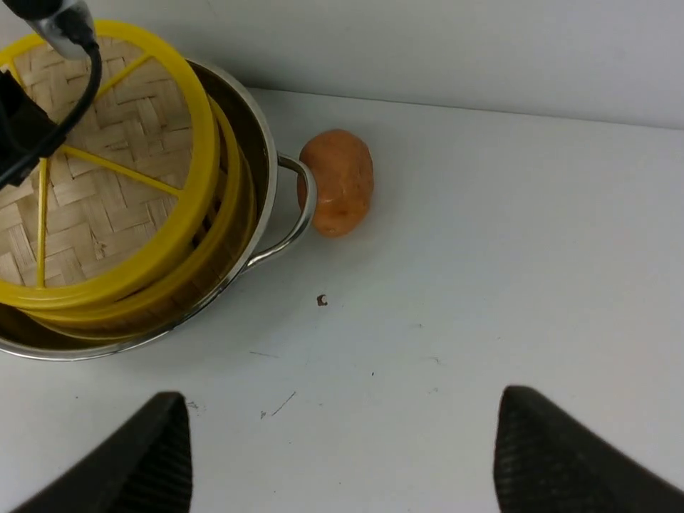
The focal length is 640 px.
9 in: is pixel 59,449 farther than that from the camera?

yes

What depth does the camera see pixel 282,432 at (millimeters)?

470 mm

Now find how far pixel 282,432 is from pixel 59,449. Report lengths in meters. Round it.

0.17 m

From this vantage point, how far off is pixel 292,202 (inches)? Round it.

22 in

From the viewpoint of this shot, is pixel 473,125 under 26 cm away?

no

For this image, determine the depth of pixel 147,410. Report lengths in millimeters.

107 mm

